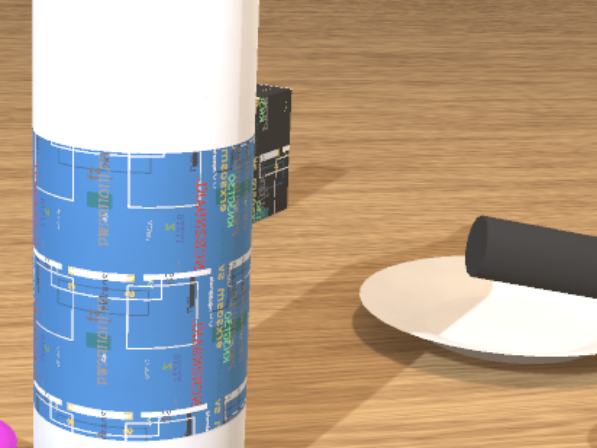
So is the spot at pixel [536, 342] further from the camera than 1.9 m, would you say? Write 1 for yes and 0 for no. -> 0
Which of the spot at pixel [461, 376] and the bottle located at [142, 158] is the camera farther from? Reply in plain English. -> Probably the spot at pixel [461, 376].
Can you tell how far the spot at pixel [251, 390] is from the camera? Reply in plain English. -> Approximately 0.725 m.
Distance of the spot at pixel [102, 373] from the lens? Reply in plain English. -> It's roughly 0.561 m from the lens.
